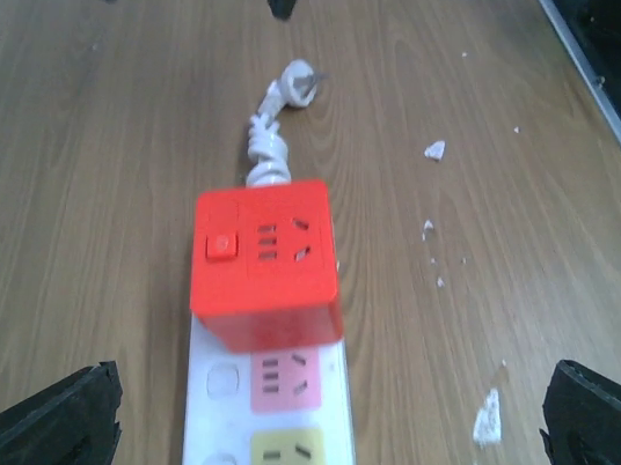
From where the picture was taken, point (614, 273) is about 25.6 cm away.
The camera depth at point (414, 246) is 27.9 cm.
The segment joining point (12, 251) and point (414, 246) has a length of 27.1 cm.
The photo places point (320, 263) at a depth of 18.3 cm.
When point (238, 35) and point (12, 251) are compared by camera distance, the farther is point (238, 35).
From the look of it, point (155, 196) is 32.3 cm from the camera.
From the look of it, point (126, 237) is 30.9 cm from the camera.
